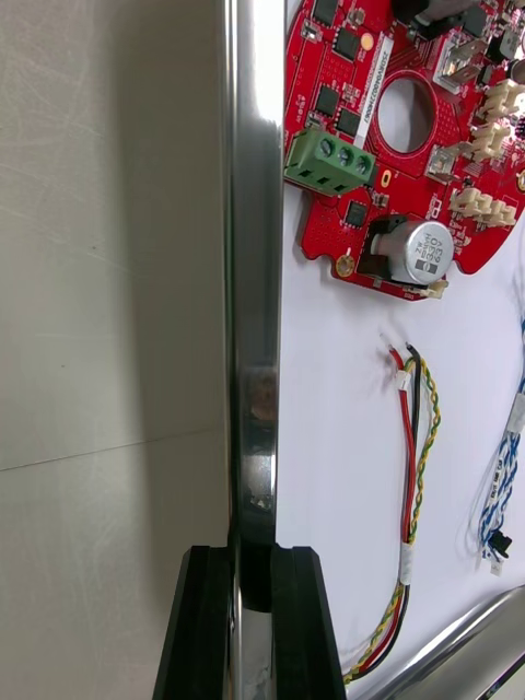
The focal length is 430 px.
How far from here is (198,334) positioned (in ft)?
0.479

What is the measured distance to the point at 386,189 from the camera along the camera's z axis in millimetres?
156

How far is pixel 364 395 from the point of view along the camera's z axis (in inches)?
7.49

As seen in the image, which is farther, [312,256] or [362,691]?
[362,691]

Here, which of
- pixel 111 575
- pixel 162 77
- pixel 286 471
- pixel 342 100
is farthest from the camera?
pixel 286 471

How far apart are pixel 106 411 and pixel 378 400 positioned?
0.117 m

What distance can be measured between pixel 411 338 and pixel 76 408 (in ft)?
0.460

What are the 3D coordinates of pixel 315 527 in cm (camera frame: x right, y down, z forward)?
(2.9, 8.3, 20.2)

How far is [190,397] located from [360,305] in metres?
0.077

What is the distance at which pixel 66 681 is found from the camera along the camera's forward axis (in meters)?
0.169

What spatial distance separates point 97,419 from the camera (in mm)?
141

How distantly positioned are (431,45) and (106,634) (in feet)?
0.807

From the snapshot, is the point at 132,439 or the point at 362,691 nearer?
the point at 132,439

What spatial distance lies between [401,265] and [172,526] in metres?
0.128

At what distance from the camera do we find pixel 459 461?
0.226 metres

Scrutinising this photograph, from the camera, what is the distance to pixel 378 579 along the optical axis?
23.3 centimetres

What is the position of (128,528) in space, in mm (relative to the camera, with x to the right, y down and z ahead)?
(-46, 66, 158)

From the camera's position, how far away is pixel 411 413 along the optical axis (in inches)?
8.09

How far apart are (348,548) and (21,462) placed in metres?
0.159

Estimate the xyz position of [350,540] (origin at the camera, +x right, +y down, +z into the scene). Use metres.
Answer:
(0.049, 0.095, 0.214)

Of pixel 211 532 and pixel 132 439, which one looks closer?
pixel 132 439

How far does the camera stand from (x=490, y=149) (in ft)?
0.506

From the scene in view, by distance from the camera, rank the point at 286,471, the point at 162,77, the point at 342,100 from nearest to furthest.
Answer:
the point at 162,77 < the point at 342,100 < the point at 286,471
